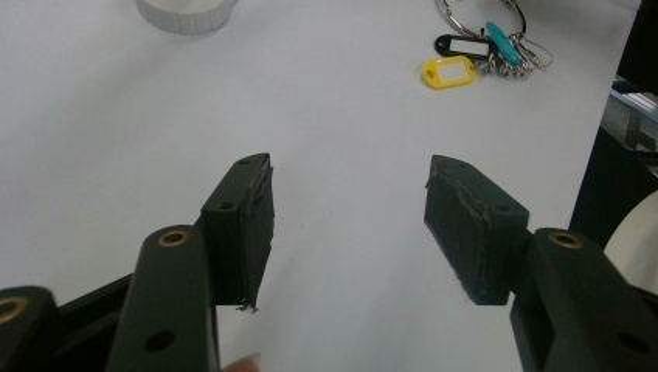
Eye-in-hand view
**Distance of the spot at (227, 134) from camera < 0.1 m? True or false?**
false

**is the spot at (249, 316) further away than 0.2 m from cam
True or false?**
false

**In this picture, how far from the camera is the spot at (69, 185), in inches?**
The spot at (69, 185) lies at roughly 6.3 in from the camera.

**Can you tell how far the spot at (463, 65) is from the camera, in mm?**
Measured from the camera, the spot at (463, 65) is 252 mm away.

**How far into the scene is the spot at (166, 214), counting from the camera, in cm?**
The spot at (166, 214) lies at roughly 16.5 cm from the camera.

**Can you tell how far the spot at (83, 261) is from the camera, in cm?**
The z-distance from the camera to the spot at (83, 261) is 14.8 cm.

